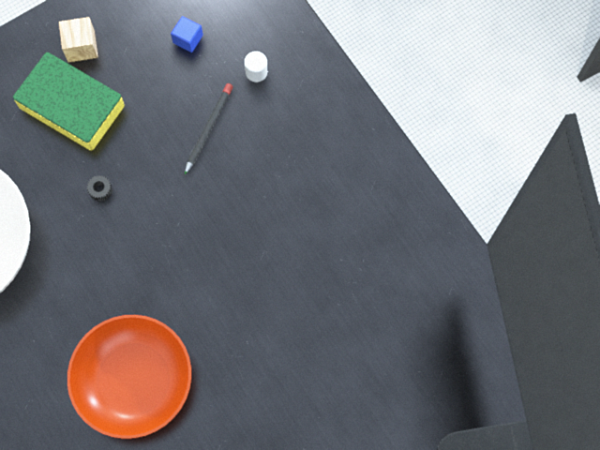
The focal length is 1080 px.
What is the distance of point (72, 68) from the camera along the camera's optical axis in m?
1.324

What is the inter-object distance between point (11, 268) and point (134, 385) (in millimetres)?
199

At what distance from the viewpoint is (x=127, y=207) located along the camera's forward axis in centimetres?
130.5

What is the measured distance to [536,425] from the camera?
1.062 metres

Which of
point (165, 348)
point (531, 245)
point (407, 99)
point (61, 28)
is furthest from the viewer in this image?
point (407, 99)

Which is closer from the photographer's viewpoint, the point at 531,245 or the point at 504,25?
the point at 531,245

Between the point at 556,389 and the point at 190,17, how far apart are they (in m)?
0.691

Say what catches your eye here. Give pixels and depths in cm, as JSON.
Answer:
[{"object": "gear", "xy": [102, 193], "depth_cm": 129.5}, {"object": "bowl", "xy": [128, 376], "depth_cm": 124.1}]

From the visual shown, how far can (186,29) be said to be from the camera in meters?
1.344

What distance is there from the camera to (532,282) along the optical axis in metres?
0.991

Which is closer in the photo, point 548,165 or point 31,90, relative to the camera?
point 548,165

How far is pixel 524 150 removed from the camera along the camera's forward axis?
2191 millimetres

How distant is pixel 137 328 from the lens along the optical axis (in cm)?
124.3

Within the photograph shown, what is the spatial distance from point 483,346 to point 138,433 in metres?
0.407

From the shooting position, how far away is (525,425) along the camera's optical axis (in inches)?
48.03

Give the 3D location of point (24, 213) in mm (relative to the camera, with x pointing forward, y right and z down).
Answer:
(1258, -321, -14)

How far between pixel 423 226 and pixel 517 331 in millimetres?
250

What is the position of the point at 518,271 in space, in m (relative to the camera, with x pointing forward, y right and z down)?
(1.036, 0.210, 0.045)
